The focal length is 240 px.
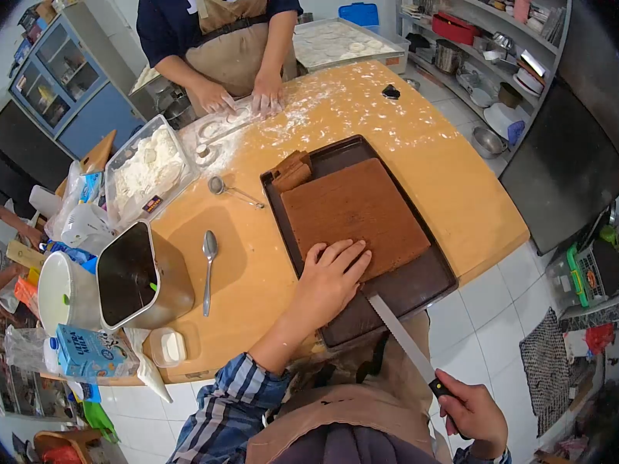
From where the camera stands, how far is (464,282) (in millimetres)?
356

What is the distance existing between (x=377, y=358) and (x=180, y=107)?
76.37 inches

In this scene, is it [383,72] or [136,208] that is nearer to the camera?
[136,208]

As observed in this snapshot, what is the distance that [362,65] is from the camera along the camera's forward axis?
634 mm

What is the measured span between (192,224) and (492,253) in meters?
0.627

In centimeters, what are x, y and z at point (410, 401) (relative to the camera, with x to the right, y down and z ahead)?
(21.0, 34.6, 36.3)

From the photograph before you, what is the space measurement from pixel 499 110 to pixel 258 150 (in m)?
1.770

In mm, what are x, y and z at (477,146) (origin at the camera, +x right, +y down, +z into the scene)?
(1076, -543, 1166)

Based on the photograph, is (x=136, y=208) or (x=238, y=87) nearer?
(x=136, y=208)

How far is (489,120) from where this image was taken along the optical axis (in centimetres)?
114.9

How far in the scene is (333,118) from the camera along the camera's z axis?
1.778 feet

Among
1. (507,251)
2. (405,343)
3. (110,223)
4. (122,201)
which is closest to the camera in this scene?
(405,343)

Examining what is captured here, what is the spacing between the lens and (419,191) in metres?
0.428

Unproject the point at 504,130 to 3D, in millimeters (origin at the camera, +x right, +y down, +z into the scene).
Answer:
(1321, -684, 1088)

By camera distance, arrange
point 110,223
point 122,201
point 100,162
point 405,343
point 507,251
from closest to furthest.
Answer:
point 405,343 < point 507,251 < point 110,223 < point 122,201 < point 100,162

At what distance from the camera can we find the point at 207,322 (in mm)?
400

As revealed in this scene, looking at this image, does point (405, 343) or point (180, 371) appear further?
point (180, 371)

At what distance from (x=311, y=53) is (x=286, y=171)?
66.3 cm

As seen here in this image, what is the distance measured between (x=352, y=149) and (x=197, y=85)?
47.3cm

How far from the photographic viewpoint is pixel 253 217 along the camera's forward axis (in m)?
0.468

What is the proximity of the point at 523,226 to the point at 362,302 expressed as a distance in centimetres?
39.3

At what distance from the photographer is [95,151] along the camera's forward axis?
32.19 inches

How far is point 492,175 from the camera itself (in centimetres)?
40.5
